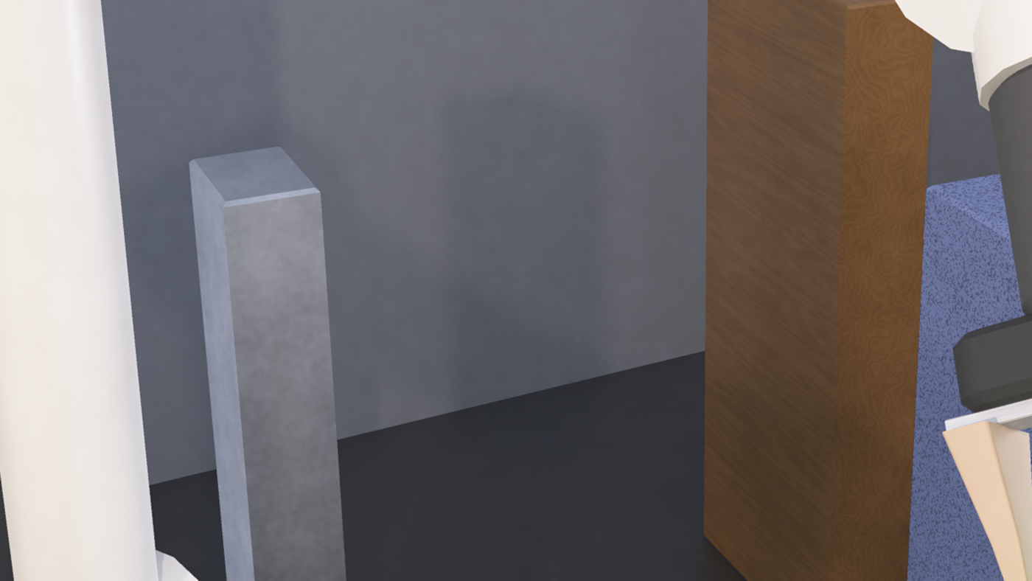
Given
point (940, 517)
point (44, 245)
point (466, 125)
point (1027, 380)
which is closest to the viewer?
point (1027, 380)

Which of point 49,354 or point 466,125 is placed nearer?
point 49,354

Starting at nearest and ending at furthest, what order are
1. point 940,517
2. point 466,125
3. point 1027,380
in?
1. point 1027,380
2. point 940,517
3. point 466,125

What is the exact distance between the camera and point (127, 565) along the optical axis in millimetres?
1039

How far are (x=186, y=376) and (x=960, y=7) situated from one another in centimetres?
289.9

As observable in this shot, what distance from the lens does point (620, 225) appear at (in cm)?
384.6

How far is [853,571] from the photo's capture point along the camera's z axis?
3025 mm

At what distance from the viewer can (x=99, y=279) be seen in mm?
983

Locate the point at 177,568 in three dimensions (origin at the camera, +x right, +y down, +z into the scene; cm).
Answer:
(-16.7, 13.7, 109.6)

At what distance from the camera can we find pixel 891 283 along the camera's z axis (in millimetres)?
2873

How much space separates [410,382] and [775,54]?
1110 millimetres

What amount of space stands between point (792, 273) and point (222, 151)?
0.984 m

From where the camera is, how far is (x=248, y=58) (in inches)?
134.88

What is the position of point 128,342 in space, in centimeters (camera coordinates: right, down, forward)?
(-17.6, 2.4, 101.2)

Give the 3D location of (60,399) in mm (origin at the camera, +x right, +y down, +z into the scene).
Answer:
(-204, 49, 993)

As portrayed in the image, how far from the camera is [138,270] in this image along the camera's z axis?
346.6 cm

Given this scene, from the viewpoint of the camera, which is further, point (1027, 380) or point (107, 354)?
point (107, 354)

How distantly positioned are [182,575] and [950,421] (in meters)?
0.470

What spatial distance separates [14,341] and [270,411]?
3.730ft

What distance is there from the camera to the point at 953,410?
2048 mm

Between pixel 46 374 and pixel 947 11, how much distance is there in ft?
1.451

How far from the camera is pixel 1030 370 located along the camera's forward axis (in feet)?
2.387
